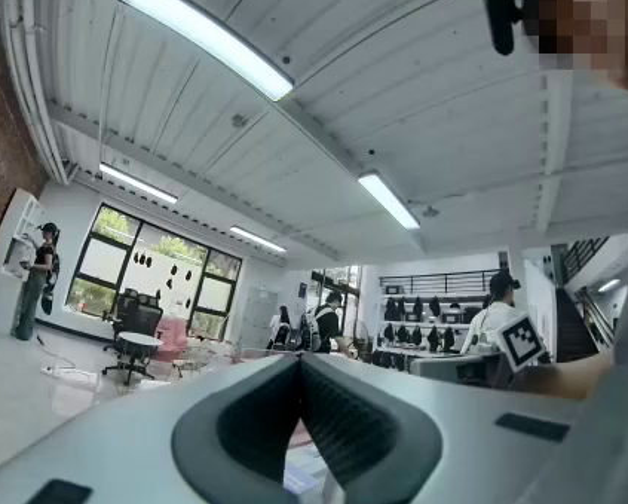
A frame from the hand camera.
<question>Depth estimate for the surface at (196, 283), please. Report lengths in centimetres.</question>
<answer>477.5cm</answer>
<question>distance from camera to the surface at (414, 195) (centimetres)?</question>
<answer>265.0cm</answer>
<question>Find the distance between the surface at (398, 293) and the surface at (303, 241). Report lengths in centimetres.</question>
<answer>201.5cm</answer>
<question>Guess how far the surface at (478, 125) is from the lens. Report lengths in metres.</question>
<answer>1.530m</answer>
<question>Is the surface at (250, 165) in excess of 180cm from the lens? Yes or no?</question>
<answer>yes</answer>
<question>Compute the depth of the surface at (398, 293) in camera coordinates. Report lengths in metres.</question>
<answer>3.575m</answer>
